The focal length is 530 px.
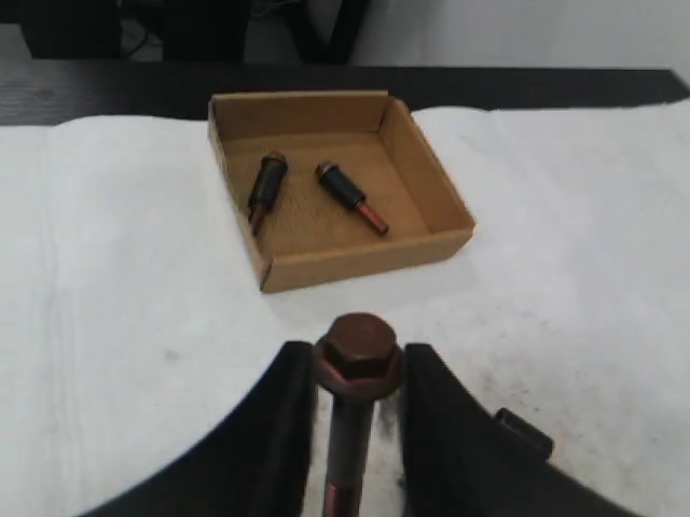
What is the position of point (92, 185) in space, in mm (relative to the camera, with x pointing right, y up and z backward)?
(-169, 33, -358)

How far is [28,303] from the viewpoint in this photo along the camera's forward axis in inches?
11.76

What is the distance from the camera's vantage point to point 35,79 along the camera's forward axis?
1.323 ft

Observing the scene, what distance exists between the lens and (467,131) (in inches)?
20.24

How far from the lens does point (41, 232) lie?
328 millimetres

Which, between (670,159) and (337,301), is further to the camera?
(670,159)

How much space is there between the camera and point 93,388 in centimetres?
28.1

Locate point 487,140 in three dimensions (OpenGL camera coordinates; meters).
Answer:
(0.137, 0.092, -0.515)

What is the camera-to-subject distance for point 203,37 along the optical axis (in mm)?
909

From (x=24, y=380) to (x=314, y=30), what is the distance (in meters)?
1.435

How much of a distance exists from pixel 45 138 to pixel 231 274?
164 millimetres

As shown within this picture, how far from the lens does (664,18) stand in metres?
0.679

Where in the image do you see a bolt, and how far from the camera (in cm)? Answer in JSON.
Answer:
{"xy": [358, 362], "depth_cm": 11.0}

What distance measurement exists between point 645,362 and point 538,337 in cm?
8.6

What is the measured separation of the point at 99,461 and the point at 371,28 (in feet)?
4.107

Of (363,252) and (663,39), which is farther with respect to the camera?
(663,39)

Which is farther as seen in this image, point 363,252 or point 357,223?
point 357,223

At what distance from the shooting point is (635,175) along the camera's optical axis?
547 mm
